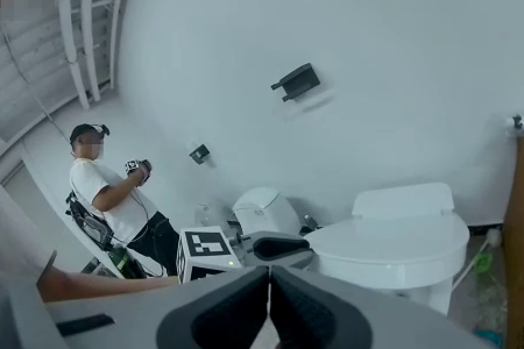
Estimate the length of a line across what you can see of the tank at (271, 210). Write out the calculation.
Real size ≈ 42.0 cm
Endpoints: (234, 210), (295, 211)
Size in the image = sqrt((295 - 234)^2 + (211 - 210)^2) = 61 px
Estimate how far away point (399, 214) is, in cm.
56.9
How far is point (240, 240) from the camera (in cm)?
26.6
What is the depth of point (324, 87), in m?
0.674
